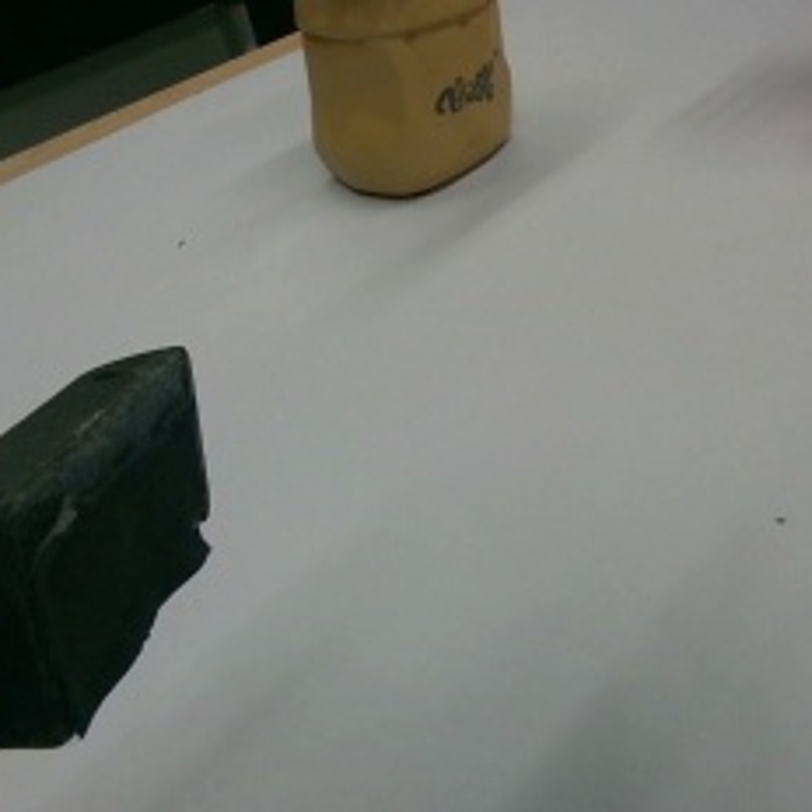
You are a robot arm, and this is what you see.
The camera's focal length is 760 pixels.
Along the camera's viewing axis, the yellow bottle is 10.8 inches out.
